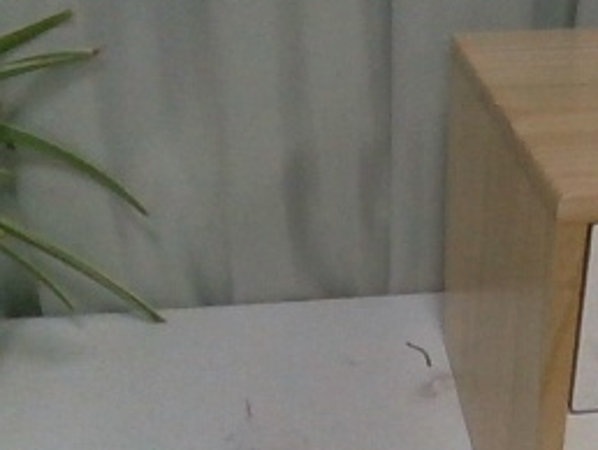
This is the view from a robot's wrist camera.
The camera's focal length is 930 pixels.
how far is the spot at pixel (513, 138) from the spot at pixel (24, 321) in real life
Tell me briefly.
Looks like 43.0 cm.
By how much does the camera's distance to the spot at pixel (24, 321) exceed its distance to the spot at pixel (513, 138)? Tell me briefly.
Approximately 29.9 cm.
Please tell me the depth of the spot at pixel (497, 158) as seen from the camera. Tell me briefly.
Around 42.2 cm.
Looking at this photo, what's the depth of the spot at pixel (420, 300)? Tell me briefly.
69.1 cm from the camera.
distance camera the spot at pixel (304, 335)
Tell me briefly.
Roughly 65.2 cm from the viewpoint.
